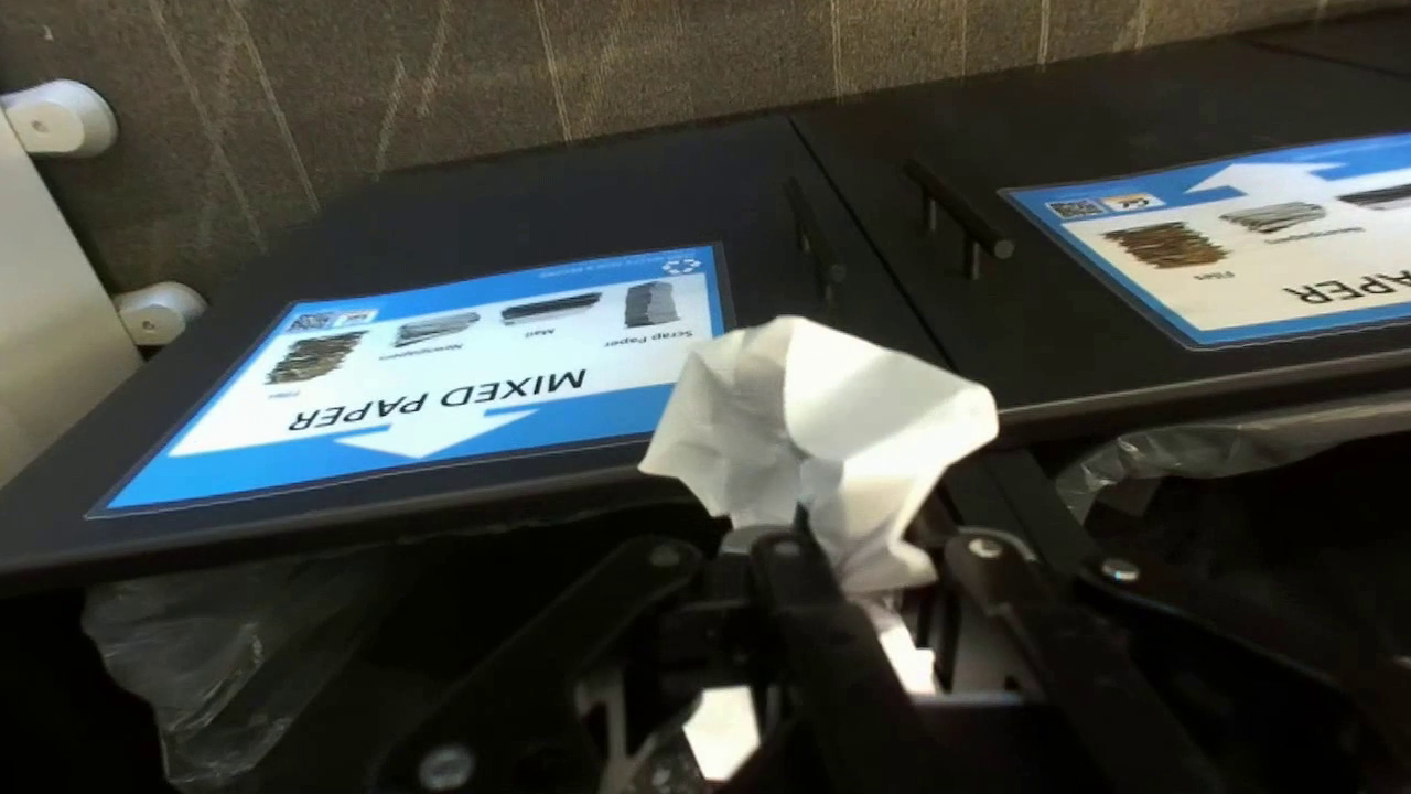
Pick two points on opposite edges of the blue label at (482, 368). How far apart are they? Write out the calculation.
Real size ~ 27.9 cm
Endpoints: (194, 412), (723, 332)
Apparent size = sqrt((723 - 194)**2 + (412 - 332)**2) = 535 px
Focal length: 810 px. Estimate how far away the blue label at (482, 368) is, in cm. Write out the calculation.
Distance = focal length * real size / apparent size = 810 * 27.9 / 535 = 42.2 cm
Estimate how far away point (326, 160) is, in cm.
91.7
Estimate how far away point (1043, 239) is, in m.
0.466
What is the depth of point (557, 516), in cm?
34.1
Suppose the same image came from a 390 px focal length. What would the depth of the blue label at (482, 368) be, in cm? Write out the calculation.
Distance = focal length * real size / apparent size = 390 * 27.9 / 535 = 20.3 cm
